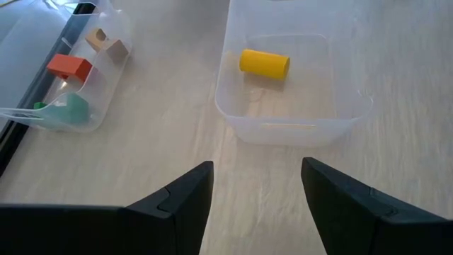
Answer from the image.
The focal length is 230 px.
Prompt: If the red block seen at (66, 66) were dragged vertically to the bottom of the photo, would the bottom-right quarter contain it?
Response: no

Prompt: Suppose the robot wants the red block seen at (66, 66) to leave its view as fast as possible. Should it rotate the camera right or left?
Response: right

